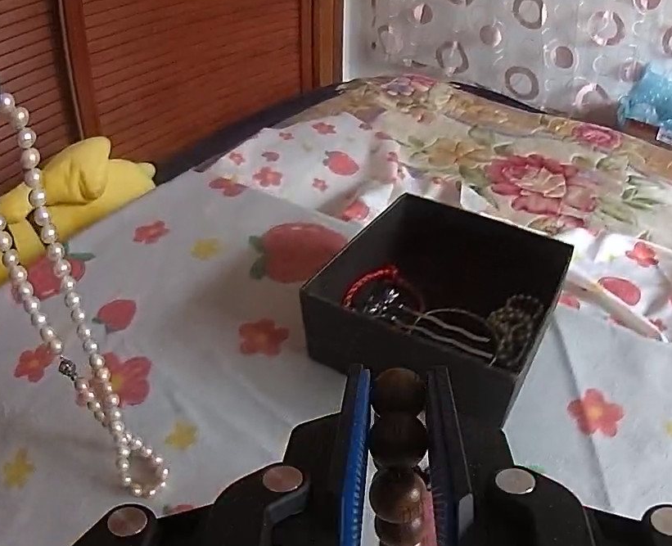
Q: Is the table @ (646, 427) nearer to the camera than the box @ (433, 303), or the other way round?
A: The table, it seems.
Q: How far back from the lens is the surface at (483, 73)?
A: It's about 2000 millimeters away.
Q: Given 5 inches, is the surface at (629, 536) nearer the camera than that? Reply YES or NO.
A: YES
